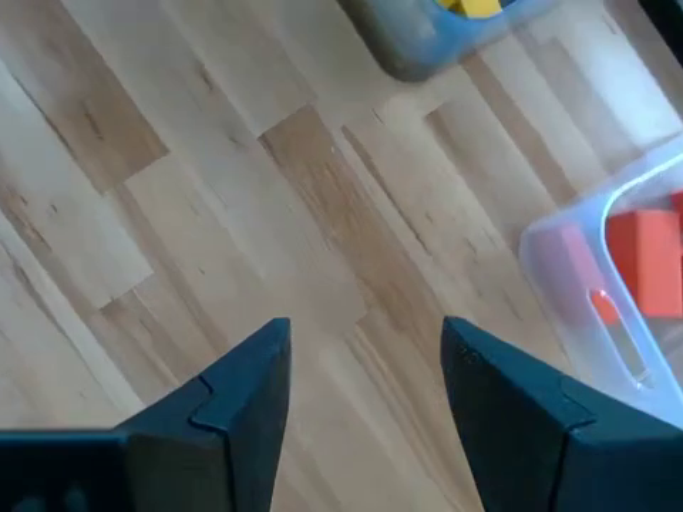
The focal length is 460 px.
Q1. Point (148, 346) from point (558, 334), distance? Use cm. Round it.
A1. 24 cm

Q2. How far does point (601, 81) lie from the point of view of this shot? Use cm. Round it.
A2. 32 cm

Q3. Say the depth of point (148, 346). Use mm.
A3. 243 mm

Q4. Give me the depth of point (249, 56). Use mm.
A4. 269 mm

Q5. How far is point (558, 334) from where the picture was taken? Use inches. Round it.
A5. 12 in

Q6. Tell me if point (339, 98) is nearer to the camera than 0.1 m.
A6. no

